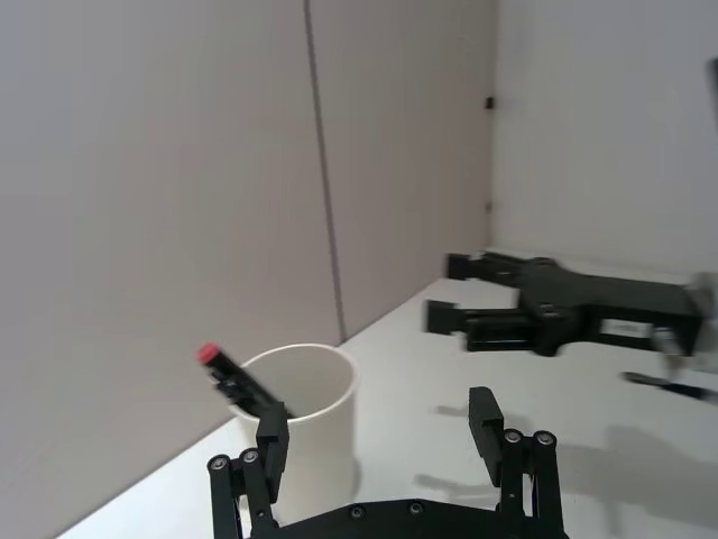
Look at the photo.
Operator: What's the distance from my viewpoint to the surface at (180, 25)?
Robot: 33.4 cm
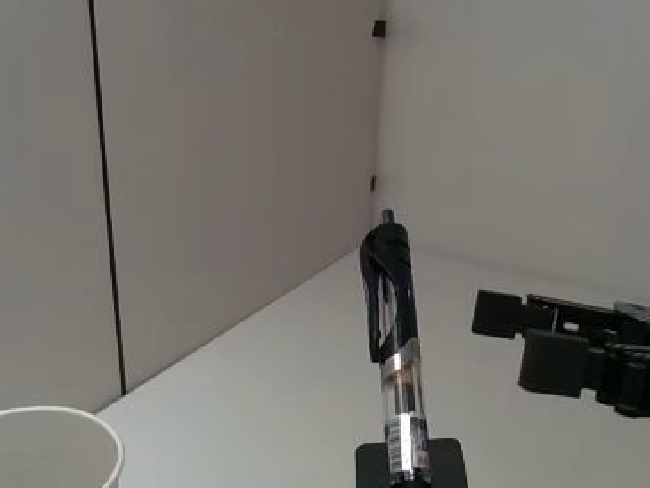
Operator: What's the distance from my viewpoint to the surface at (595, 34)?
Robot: 67.7 cm
